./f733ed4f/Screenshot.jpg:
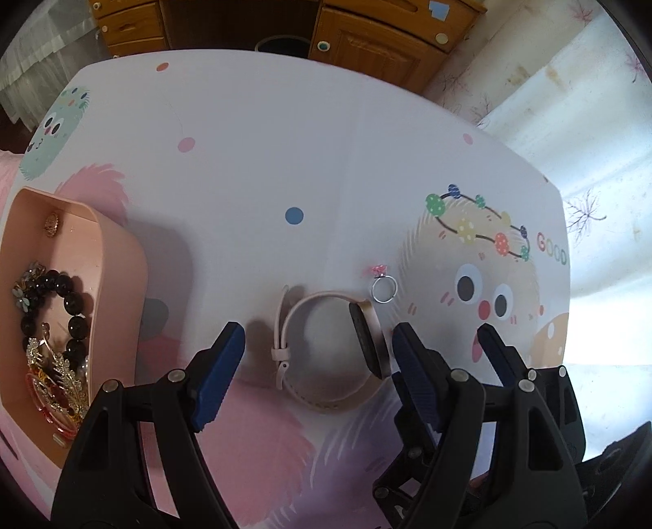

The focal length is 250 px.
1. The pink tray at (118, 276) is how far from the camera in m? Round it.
0.09 m
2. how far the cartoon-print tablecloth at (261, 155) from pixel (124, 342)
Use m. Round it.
0.14 m
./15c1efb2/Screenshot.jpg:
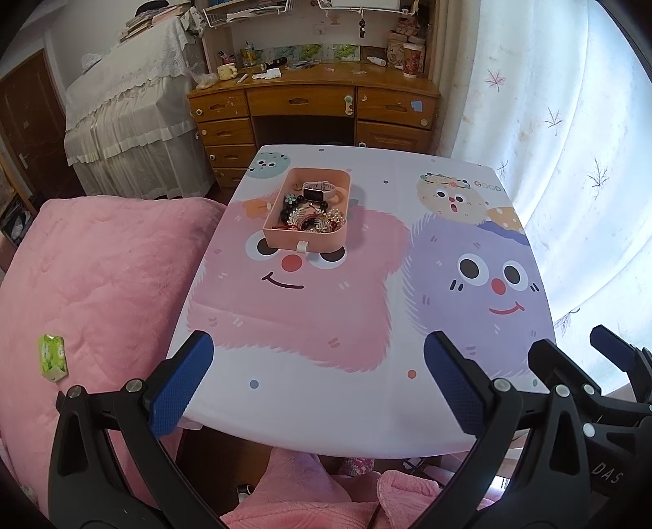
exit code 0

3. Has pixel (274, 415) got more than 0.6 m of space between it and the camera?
no
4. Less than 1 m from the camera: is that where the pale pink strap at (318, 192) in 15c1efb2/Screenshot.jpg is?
yes
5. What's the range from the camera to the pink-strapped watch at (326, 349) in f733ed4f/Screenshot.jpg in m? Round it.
0.13 m
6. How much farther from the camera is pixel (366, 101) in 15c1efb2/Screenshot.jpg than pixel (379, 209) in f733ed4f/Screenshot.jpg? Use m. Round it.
0.73 m
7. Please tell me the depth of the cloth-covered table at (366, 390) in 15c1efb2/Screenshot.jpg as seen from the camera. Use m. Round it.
0.29 m
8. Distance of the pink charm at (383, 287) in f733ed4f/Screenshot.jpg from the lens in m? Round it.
0.15 m
